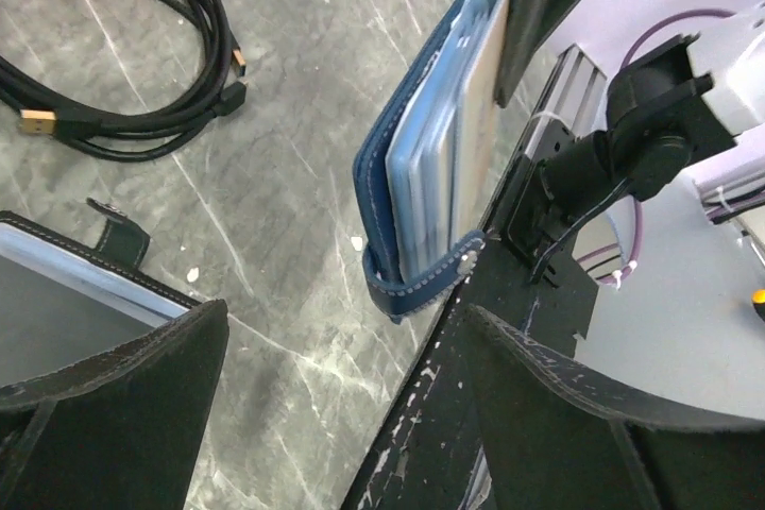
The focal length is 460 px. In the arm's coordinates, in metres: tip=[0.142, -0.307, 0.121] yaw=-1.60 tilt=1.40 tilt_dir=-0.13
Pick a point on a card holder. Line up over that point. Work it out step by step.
Card holder: at (400, 298)
Going straight down, the gripper lands at: (244, 378)
Gap right in the image ≈ 0.011 m
Gap up in the image ≈ 0.001 m
Image right, in the arm's axes = (cos(yaw), sin(yaw)) = (cos(-1.60), sin(-1.60)) = (-0.029, -1.000)
Image up, in the arm's axes = (-sin(yaw), cos(yaw)) = (1.000, -0.029)
Move = gap right * image right + gap up * image up = 0.011 * (-0.029, -1.000) + 0.001 * (1.000, -0.029) = (0.001, -0.011) m
New position = tip + move = (0.142, -0.307) + (0.001, -0.011) = (0.143, -0.318) m
Length of the move = sqrt(0.001^2 + (-0.011)^2) = 0.011 m
Already lined up (within 0.02 m)? 0.011 < 0.02, so yes
